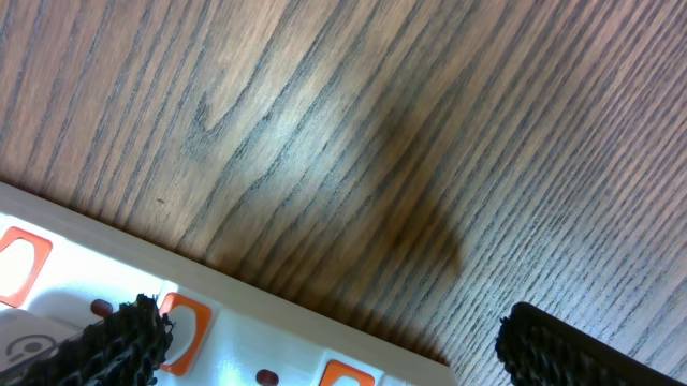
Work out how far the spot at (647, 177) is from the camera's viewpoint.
It's about 0.108m away.
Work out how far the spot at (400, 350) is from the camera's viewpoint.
It's about 0.119m away.
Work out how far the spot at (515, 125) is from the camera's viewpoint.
It's about 0.109m away.
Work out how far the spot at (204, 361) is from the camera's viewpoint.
It's about 0.104m away.
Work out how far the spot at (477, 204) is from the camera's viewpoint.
It's about 0.114m away.
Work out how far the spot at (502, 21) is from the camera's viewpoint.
It's about 0.104m away.
